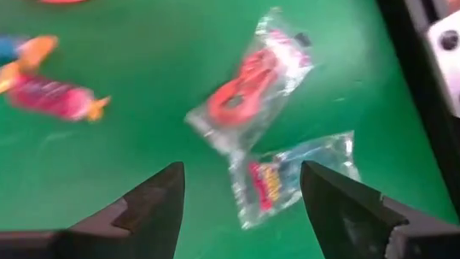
> When passing the pink candy at [51, 97] over to the black frame rail at [422, 65], does the object travel leftward in the photo?
no
> To keep a tool well away from the black frame rail at [422, 65], on which side of the pink candy at [51, 97] should it wait, left or right in the image?
left
